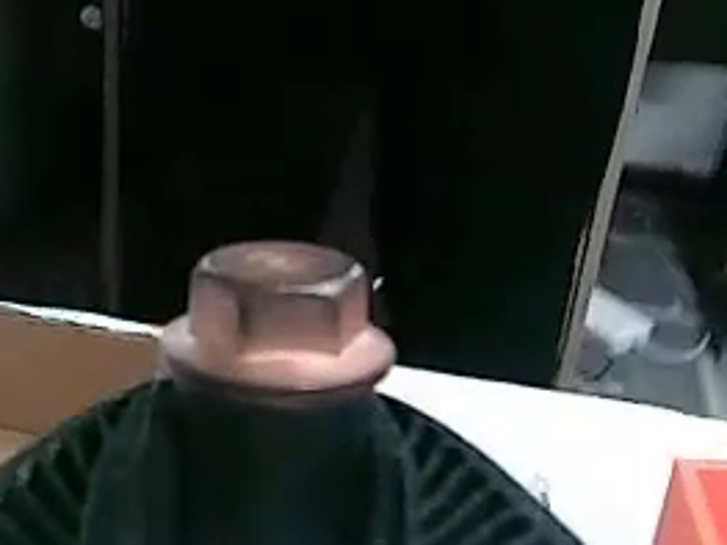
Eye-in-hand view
[request] distance from camera to the surface at column 106, row 366?
[reply] 42.8 cm
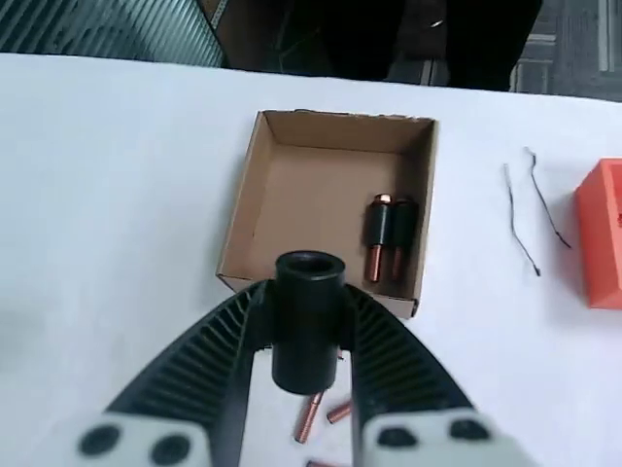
[request] distance from camera to the surface at column 240, row 232?
[reply] 35.6 cm
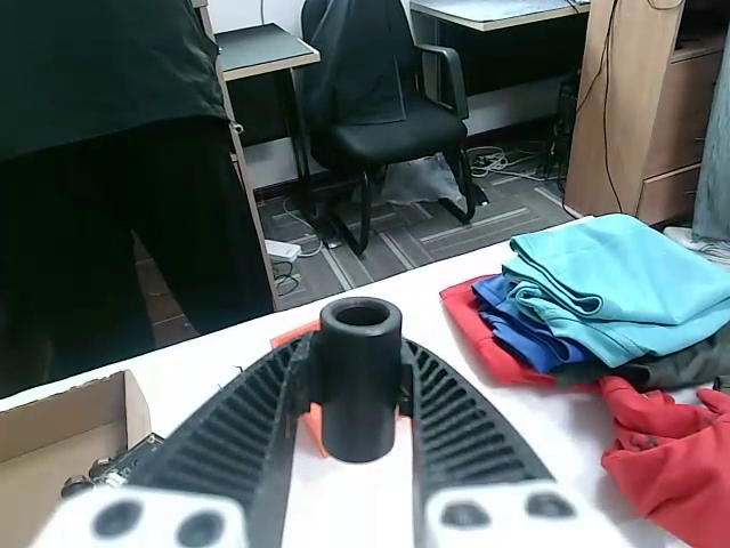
[request] distance from camera to the sleeve at column 362, row 389?
[reply] 13.0 cm
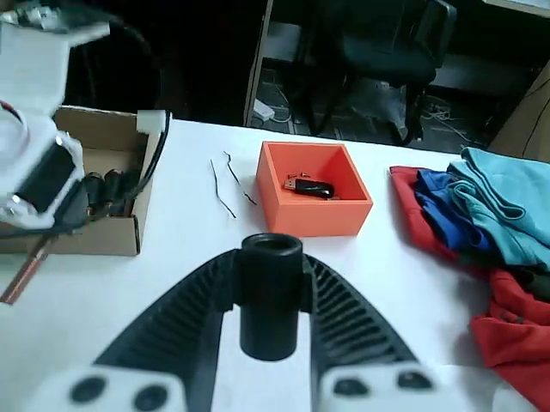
[request] distance from camera to the black sleeve at column 271, row 297?
[reply] 12.4 cm
